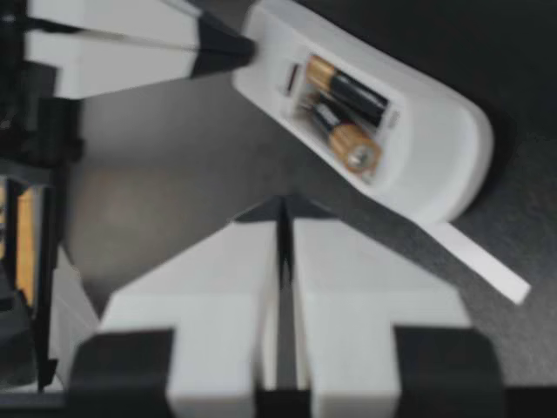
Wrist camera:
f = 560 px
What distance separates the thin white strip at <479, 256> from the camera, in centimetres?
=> 19.9 centimetres
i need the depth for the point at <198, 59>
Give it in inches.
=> 9.4 inches
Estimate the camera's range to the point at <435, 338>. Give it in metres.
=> 0.061 metres
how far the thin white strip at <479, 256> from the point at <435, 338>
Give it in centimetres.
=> 14.9 centimetres
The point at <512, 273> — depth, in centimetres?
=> 18.9 centimetres
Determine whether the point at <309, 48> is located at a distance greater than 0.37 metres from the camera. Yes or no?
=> no
